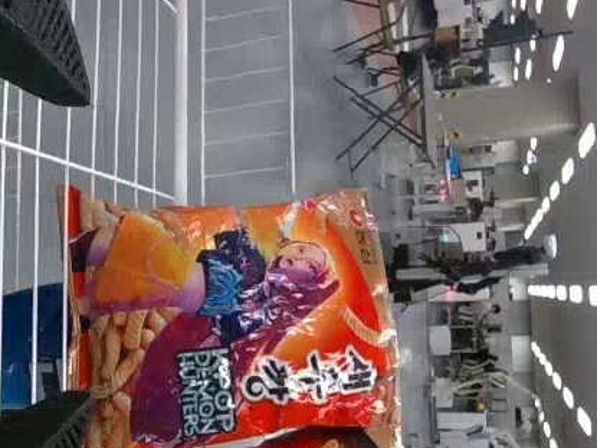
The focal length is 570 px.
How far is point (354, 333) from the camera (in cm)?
37.2
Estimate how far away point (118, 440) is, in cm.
32.3
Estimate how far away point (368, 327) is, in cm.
38.0
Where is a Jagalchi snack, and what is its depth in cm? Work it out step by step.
Pixel: (232, 324)
Edge pixels: (76, 332), (390, 317)
Apparent span = sqrt((390 - 76)**2 + (332 - 317)**2) = 314 px
Actual span ~ 20.3 cm
Distance from the camera = focal length * actual span / apparent span = 570 * 20.3 / 314 = 36.9 cm
